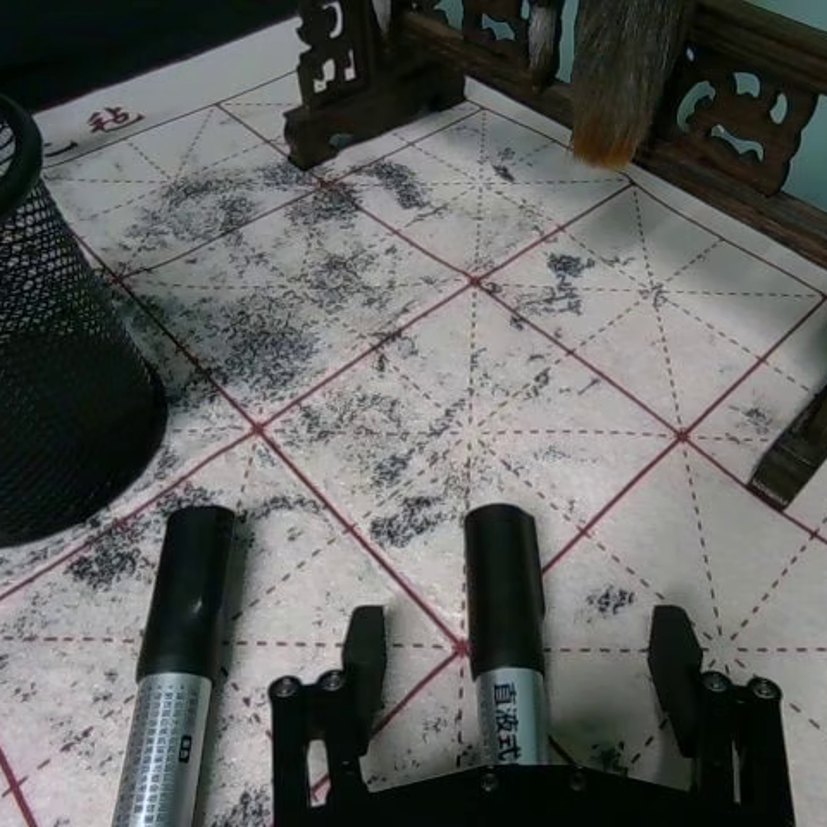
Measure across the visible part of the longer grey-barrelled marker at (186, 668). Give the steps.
Real size ≈ 1.8 cm
Endpoints: (139, 662), (215, 673)
Size in the image = √((215 − 139)² + (673 − 662)²) = 77 px
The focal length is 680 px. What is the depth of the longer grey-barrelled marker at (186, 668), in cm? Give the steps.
Distance from the camera = focal length × real size / size in the image = 680 × 1.8 / 77 = 15.9 cm
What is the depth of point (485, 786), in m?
0.108
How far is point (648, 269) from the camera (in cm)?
27.3
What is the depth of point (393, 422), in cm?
22.6
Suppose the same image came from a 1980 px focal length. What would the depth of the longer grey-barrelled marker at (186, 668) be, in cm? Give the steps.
Distance from the camera = focal length × real size / size in the image = 1980 × 1.8 / 77 = 46.3 cm
